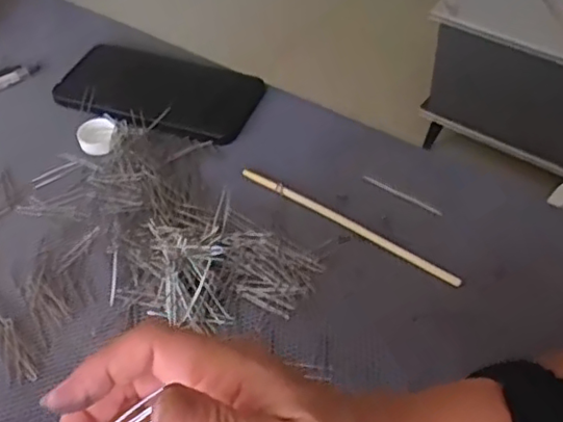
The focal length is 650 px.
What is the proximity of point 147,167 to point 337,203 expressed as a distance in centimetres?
14.1

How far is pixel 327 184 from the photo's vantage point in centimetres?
46.2

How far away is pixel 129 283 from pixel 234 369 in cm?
18.9

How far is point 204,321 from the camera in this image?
39.1cm

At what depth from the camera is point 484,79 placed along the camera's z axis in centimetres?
126.8

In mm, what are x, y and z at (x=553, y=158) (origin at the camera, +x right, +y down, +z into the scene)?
(543, -105, 1288)

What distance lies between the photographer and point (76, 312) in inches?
15.85

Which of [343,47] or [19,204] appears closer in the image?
[19,204]

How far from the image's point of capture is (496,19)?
3.876 ft

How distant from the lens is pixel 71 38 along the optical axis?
0.592 meters

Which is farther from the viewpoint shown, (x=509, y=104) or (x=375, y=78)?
(x=375, y=78)

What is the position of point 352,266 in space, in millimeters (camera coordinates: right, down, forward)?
(45, 35, 413)

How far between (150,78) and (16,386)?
0.259 meters

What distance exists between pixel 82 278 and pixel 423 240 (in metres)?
0.222

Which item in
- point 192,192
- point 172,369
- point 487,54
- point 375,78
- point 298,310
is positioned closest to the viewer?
point 172,369

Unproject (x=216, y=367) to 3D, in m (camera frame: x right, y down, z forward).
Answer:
(-0.023, 0.056, 0.233)

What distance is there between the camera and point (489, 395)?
0.277 m

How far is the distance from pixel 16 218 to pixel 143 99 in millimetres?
133

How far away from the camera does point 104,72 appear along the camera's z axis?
1.763 feet

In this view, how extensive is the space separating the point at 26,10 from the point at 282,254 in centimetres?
38.7

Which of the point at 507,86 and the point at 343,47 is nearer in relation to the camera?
the point at 507,86

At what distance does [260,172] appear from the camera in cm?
47.2

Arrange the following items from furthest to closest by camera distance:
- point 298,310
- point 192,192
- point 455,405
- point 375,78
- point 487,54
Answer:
point 375,78 > point 487,54 > point 192,192 > point 298,310 > point 455,405
